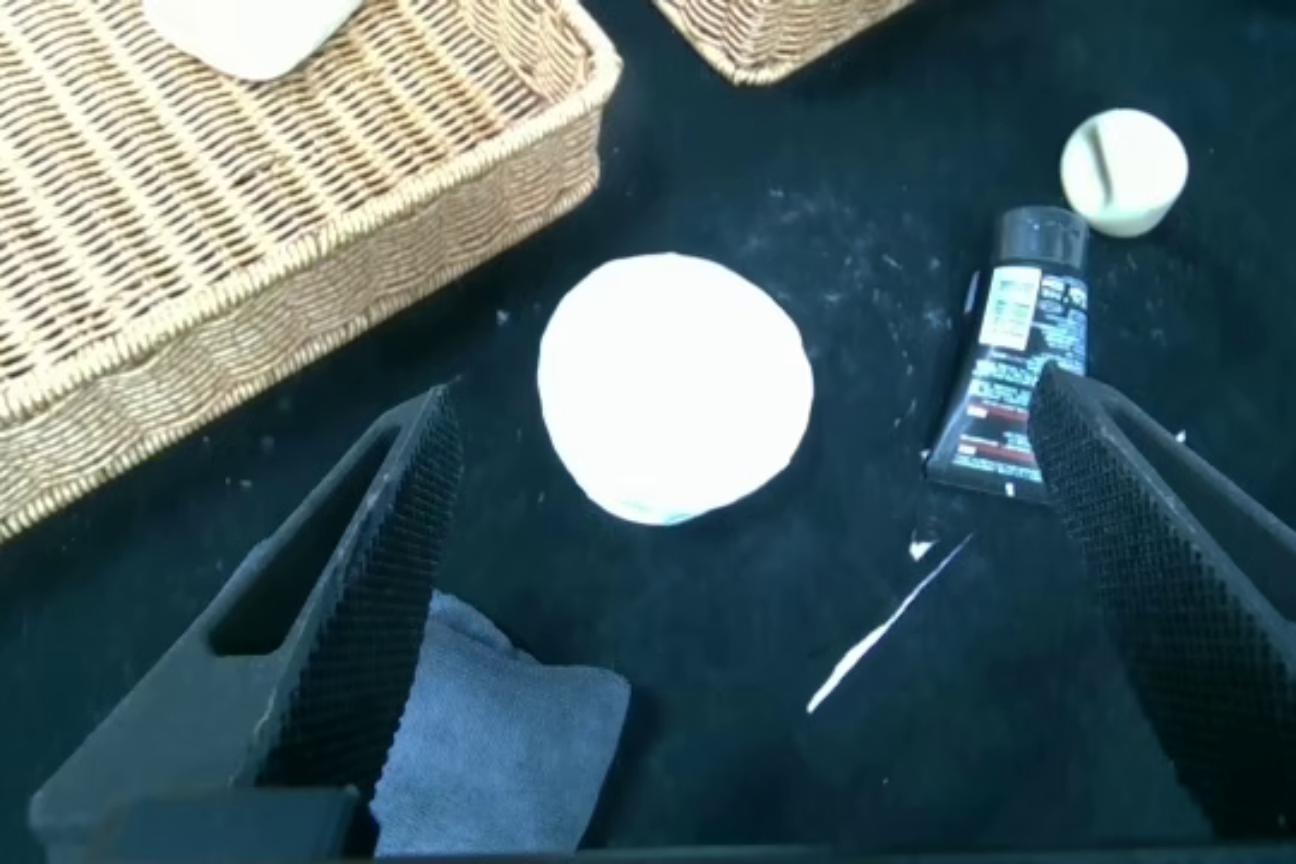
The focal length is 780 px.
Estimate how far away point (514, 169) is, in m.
0.29
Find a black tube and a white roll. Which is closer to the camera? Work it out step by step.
Black tube: at (1023, 310), depth ≈ 33.5 cm
White roll: at (673, 373), depth ≈ 29.0 cm
Comparison: 29.0 < 33.5
Closer to the camera: white roll
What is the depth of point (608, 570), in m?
0.30
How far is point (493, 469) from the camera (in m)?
0.30
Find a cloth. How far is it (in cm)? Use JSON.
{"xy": [500, 752], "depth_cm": 23.0}
